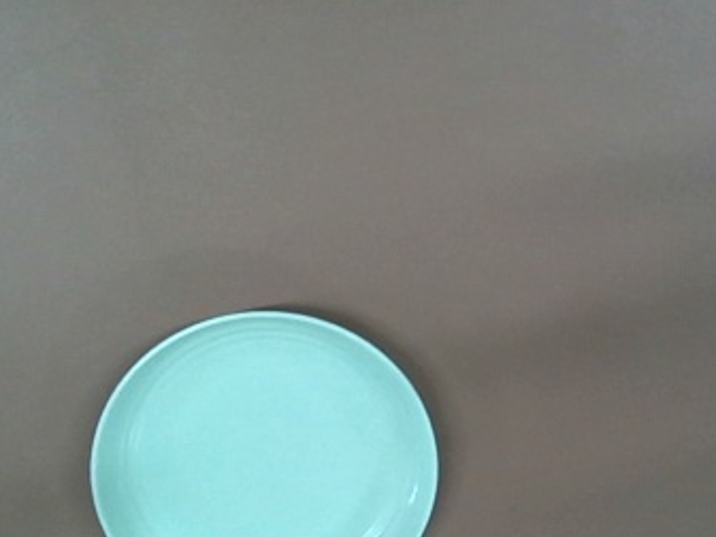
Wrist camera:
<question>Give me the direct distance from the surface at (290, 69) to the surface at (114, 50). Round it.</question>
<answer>4 inches</answer>
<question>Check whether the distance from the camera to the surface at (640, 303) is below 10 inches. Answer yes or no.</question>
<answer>no</answer>
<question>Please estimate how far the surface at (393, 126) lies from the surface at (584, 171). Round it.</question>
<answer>4 inches</answer>
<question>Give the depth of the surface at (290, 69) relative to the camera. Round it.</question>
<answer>18 inches</answer>
